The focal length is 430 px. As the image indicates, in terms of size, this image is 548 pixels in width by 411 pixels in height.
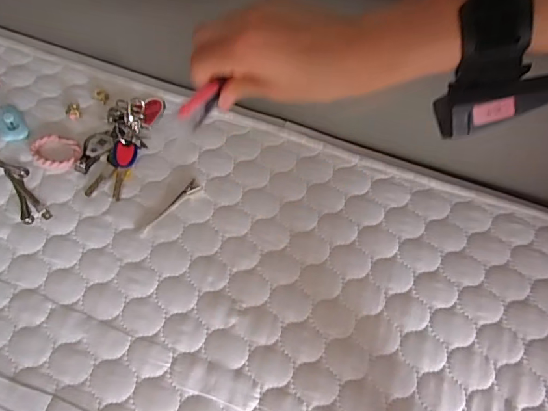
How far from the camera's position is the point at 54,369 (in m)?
0.386

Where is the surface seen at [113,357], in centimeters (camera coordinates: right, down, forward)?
(-15.1, 14.3, 39.4)

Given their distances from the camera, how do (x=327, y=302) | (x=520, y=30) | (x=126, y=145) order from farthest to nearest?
(x=126, y=145)
(x=327, y=302)
(x=520, y=30)

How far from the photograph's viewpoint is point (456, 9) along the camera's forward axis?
25.9 cm

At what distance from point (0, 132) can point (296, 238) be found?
36.7 cm

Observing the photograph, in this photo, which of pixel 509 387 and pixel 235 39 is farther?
pixel 509 387

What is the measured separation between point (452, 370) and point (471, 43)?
0.959 ft

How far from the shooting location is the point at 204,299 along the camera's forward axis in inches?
16.77

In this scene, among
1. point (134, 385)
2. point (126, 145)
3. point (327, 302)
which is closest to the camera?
point (134, 385)

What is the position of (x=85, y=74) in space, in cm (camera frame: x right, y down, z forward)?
(-24.4, -17.0, 54.1)

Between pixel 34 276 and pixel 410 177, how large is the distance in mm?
419

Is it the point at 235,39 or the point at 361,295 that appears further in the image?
the point at 361,295

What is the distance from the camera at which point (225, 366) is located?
39.8 cm

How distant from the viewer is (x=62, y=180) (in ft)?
1.541

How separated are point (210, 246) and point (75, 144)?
0.202 meters

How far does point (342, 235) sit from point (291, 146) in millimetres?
123

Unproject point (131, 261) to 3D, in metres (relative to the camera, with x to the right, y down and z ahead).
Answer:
(-0.148, 0.058, 0.437)

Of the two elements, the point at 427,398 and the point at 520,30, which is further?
the point at 427,398

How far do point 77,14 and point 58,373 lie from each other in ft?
1.355

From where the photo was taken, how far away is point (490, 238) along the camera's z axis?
0.471 m

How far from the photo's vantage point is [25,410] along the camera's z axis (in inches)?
14.45

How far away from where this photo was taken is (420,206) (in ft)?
1.592

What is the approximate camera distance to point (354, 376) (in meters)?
0.404
